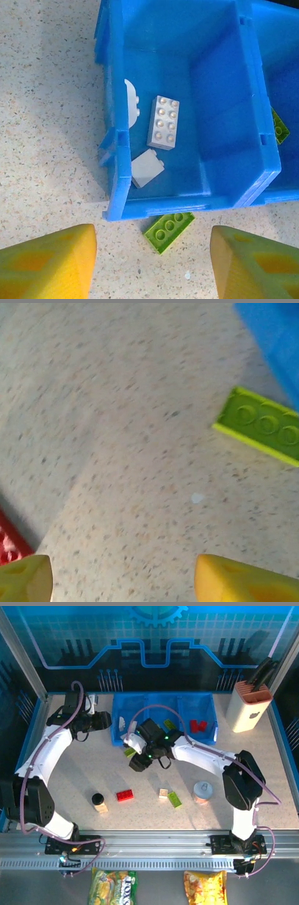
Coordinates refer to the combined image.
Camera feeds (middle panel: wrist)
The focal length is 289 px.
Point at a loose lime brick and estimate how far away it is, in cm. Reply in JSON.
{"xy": [264, 425], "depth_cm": 19.5}
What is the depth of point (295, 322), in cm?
15.7
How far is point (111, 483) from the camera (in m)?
0.212
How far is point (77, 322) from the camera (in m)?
0.234
